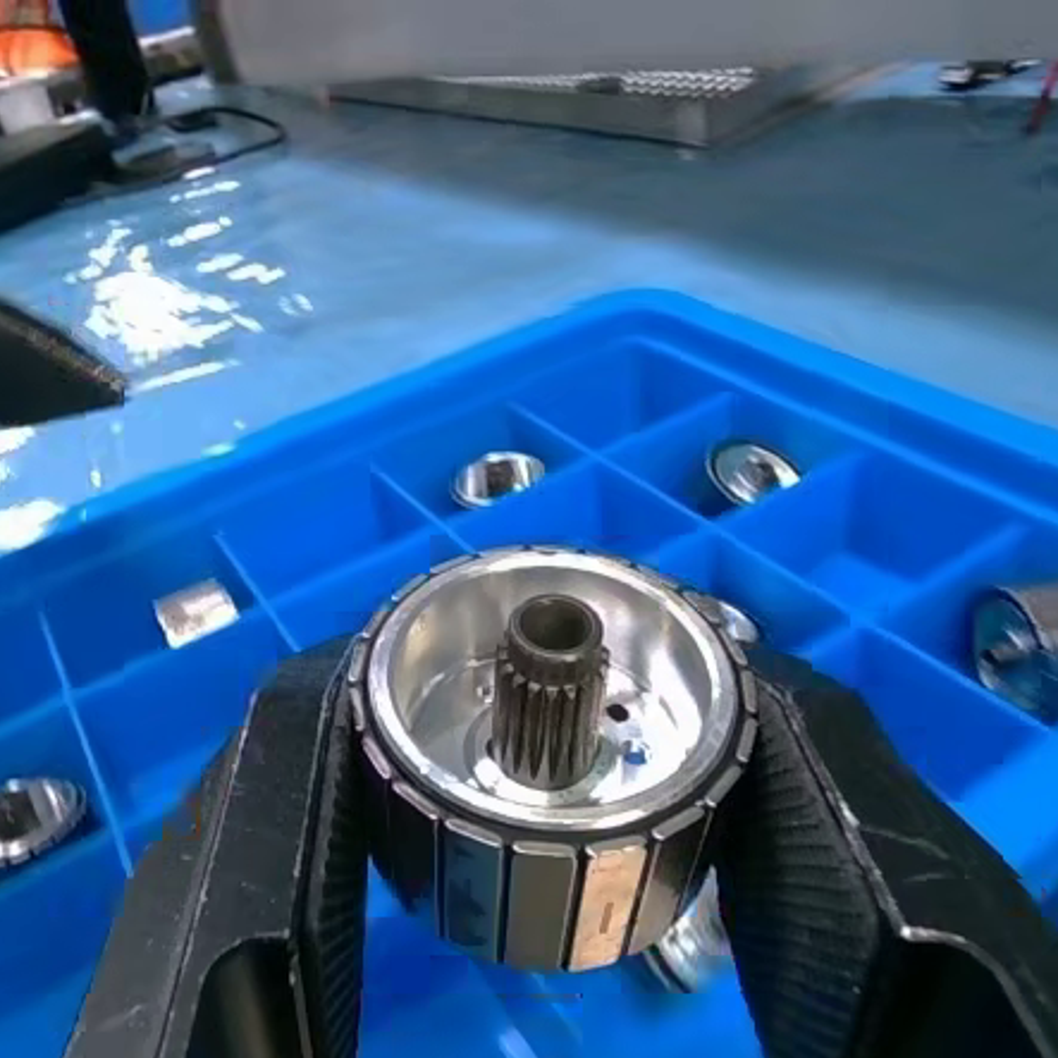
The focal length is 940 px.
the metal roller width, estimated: 3 centimetres
